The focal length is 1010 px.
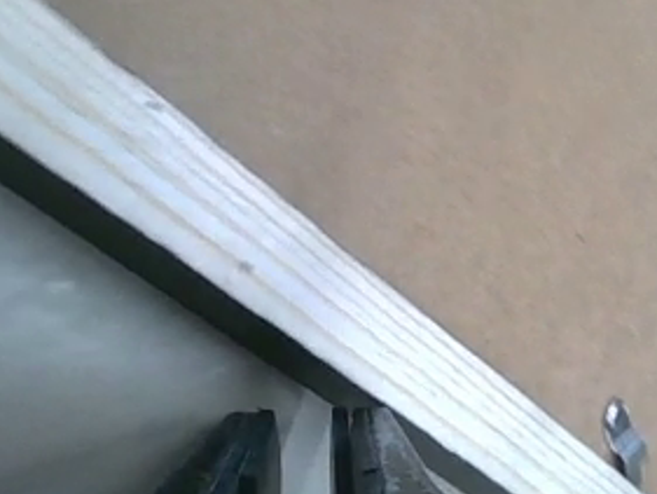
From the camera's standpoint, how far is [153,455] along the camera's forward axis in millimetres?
141

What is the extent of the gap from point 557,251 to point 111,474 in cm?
9.5

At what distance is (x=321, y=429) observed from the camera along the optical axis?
16.0 cm

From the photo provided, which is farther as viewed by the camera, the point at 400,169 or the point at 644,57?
the point at 644,57

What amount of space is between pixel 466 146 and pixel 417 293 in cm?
2.7

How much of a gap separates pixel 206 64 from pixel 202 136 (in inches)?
0.48

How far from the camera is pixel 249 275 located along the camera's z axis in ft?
0.454

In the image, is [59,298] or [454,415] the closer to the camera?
[59,298]

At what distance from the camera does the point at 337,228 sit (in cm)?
15.5

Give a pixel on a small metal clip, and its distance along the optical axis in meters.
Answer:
(620, 441), 0.205 meters

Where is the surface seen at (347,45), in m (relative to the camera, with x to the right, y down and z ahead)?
(0.003, -0.031, 0.155)

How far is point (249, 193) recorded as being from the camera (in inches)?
5.42

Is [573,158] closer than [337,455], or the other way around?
[337,455]

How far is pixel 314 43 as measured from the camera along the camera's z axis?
0.151 meters

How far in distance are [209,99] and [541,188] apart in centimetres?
7.3

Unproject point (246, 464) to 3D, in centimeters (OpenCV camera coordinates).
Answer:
(-1.0, 2.6, 12.1)

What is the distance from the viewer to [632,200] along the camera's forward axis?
203 mm

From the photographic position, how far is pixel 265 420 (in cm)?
14.2
